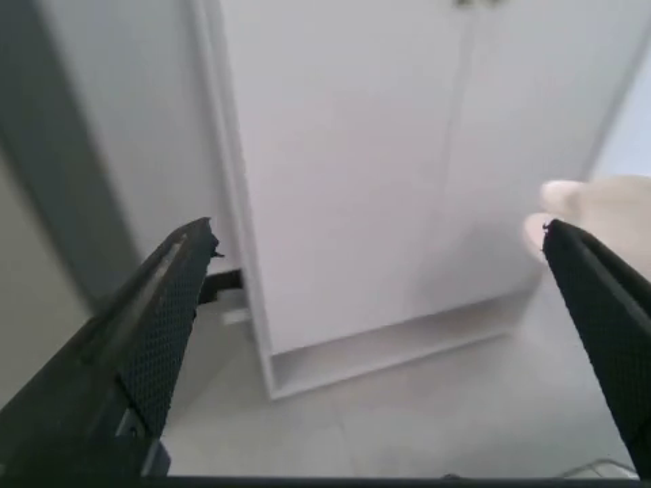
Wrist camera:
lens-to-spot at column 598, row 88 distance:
610mm
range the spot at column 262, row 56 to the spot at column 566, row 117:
452mm
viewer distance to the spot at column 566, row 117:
628mm
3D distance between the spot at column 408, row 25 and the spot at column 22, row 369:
658mm
